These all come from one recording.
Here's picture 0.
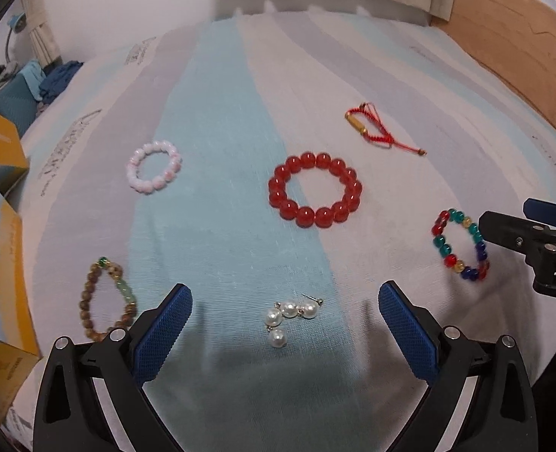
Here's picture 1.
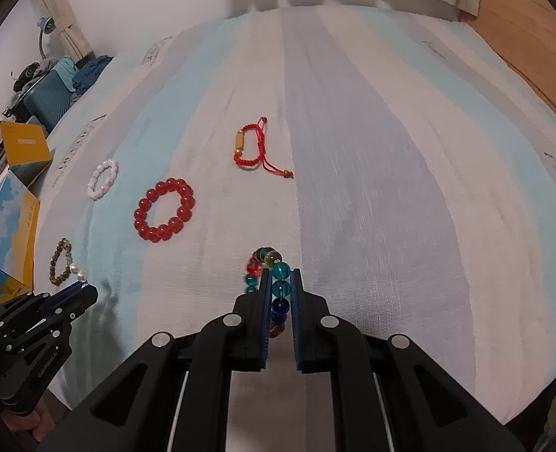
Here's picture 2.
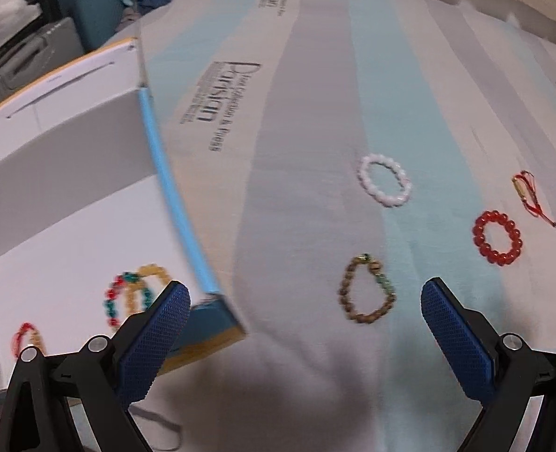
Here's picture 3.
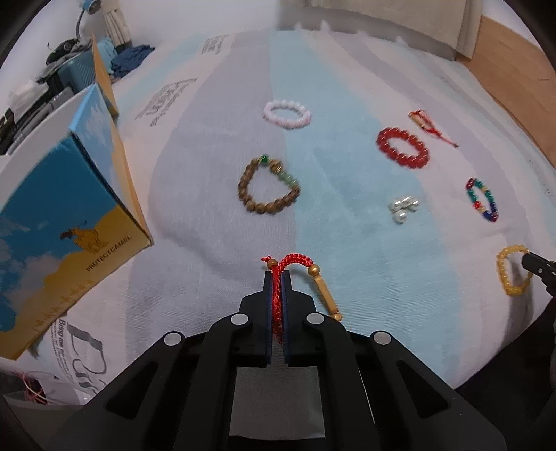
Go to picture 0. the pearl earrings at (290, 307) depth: 13.6 cm
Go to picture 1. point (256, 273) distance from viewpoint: 17.2 cm
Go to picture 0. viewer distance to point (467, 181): 19.3 cm
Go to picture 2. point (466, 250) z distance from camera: 27.1 cm
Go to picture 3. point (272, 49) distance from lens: 54.8 cm
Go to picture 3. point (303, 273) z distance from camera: 15.0 cm
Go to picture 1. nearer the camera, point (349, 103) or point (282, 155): point (282, 155)
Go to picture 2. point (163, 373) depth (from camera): 21.8 cm
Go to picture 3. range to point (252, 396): 10.9 cm
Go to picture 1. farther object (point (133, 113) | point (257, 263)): point (133, 113)
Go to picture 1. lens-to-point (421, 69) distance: 34.4 cm
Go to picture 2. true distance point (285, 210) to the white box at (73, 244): 25.9 cm
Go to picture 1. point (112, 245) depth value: 20.9 cm
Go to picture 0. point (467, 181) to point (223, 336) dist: 27.7 cm
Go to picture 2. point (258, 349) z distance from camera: 23.3 cm
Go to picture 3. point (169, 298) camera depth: 14.1 cm
